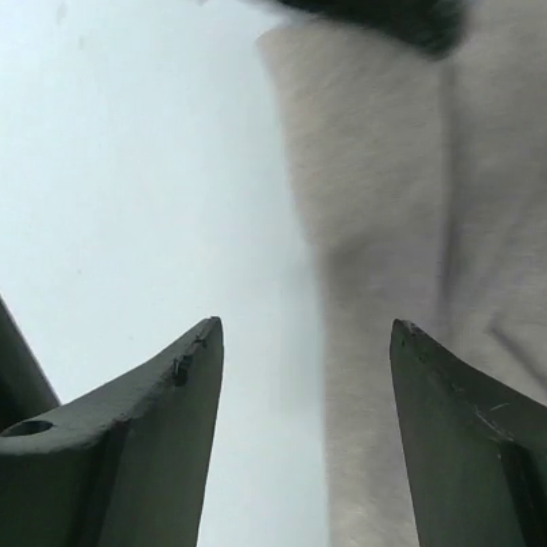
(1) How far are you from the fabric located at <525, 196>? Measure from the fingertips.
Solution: Around 10.3 cm, I'd say.
